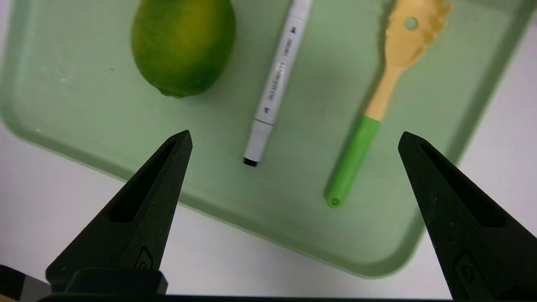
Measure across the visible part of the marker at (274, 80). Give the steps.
Real size ≈ 1.6 cm
Edge pixels: (267, 78), (286, 84)
Size in pixels = √((286 − 267)² + (84 − 78)²) = 20 px
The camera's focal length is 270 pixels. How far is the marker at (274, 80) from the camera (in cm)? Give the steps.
Depth = focal length × real size ÷ size in pixels = 270 × 1.6 ÷ 20 = 21.6 cm
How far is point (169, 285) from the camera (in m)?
0.26
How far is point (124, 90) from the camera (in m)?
0.23
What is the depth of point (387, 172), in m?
0.22
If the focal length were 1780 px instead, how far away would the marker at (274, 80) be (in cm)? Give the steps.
Depth = focal length × real size ÷ size in pixels = 1780 × 1.6 ÷ 20 = 142.4 cm
